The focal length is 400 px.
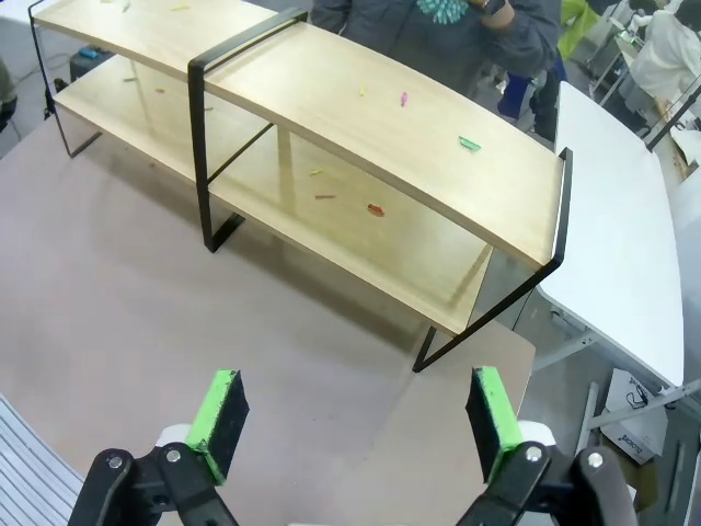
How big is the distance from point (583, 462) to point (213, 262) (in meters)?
0.632

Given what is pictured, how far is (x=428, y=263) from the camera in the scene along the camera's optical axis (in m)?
0.531

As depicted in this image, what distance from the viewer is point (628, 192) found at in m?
1.036

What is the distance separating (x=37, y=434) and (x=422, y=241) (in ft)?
2.150

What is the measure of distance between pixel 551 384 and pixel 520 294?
1356 millimetres

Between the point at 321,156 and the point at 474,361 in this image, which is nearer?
the point at 321,156

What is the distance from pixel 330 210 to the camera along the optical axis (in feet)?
1.765

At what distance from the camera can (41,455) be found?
41.6 cm

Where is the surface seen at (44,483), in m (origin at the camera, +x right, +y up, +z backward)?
(-0.455, -0.317, -0.397)

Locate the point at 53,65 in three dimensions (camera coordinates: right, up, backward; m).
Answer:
(-1.917, 1.326, -1.779)

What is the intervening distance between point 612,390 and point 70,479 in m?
1.856

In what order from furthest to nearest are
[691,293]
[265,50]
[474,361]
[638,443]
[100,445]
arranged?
1. [638,443]
2. [691,293]
3. [474,361]
4. [100,445]
5. [265,50]

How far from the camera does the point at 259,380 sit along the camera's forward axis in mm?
564

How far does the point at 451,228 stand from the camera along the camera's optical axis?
57.2 centimetres

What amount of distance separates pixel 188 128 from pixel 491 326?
623 millimetres

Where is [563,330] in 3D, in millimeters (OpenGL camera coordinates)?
(960, -268, -1595)

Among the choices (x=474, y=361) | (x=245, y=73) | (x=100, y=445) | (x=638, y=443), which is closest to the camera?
(x=245, y=73)

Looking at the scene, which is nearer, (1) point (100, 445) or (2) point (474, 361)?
(1) point (100, 445)

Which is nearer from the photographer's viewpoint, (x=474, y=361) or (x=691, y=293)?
(x=474, y=361)

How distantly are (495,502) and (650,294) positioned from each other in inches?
42.27

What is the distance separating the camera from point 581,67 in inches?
134.43

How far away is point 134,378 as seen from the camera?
517mm

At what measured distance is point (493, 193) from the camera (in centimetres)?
36.9
